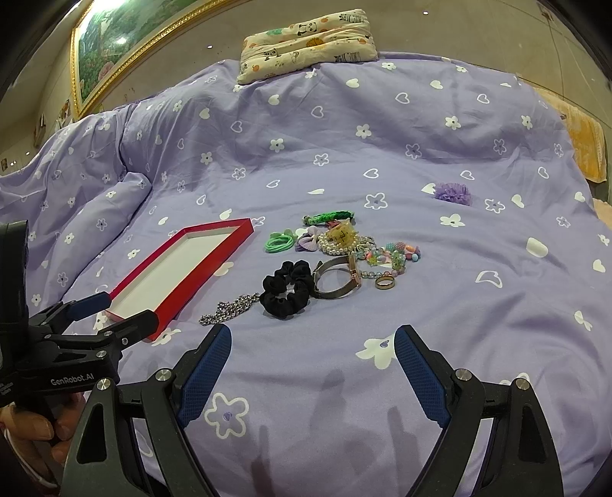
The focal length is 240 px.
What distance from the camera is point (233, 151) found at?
2.065ft

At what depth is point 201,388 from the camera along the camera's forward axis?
0.075 meters

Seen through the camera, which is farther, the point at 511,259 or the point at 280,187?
the point at 280,187

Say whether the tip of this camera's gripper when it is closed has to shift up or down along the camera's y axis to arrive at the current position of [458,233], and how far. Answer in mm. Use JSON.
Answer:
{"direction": "up", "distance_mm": 79}

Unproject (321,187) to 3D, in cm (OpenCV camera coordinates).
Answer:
(2.3, -16.9, 51.1)

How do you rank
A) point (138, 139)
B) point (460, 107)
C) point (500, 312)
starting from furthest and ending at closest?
1. point (138, 139)
2. point (460, 107)
3. point (500, 312)

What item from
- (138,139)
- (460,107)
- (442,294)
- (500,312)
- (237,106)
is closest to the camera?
(500,312)

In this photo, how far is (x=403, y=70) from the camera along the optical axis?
47.1cm

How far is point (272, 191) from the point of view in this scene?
548 mm

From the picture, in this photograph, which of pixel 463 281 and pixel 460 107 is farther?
pixel 460 107

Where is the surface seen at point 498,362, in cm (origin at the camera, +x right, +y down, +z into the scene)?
(15.5, 8.3, 13.6)

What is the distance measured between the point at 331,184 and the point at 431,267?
32.7 cm

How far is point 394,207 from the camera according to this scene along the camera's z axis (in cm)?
39.0

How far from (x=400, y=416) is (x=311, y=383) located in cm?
7.3

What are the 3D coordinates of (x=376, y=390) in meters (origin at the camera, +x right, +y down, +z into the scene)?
(0.048, 0.094, 0.150)

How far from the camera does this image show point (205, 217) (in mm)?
576

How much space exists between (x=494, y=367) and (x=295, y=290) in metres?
0.218

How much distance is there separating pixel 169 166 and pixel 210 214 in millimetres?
359

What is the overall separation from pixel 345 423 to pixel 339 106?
68.7 cm

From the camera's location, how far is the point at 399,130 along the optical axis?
49.9 centimetres

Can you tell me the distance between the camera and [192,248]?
1.512ft

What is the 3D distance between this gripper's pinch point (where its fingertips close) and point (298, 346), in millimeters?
81

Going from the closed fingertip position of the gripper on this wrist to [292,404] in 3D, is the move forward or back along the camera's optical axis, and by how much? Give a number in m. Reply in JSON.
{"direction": "forward", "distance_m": 0.027}

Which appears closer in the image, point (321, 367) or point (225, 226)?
point (321, 367)

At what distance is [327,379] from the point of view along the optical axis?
6.52 inches

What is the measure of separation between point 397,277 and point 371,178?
1.060ft

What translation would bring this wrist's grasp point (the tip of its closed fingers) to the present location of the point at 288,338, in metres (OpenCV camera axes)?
(-0.022, 0.035, 0.082)
